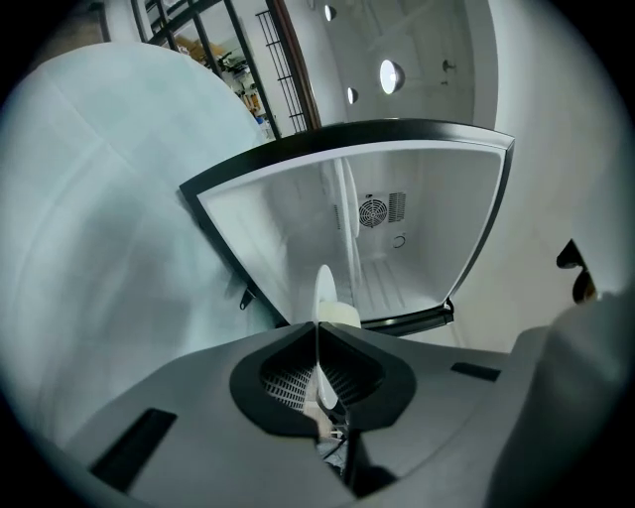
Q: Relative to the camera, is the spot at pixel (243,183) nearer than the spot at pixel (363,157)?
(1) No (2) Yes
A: 2
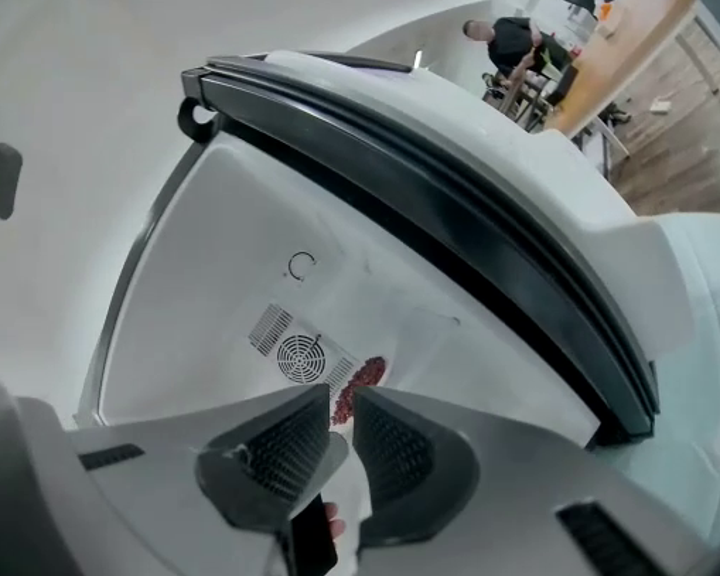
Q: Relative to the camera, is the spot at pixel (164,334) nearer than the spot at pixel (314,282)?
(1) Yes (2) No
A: 1
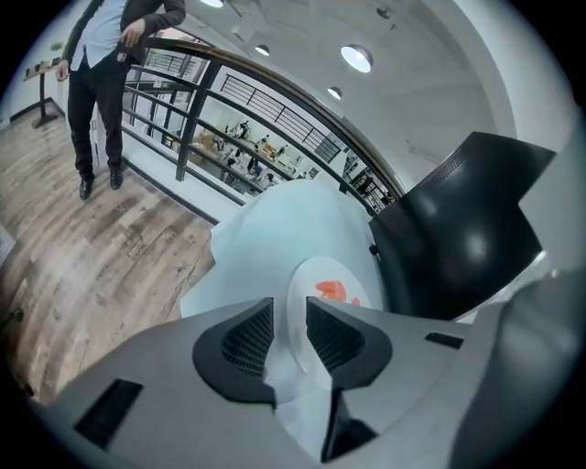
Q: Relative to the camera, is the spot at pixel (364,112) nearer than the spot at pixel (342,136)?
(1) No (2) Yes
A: 1
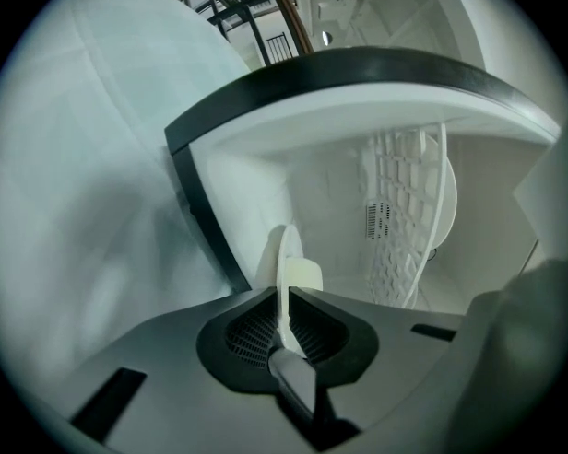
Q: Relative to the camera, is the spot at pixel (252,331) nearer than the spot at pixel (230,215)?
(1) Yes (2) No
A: 1
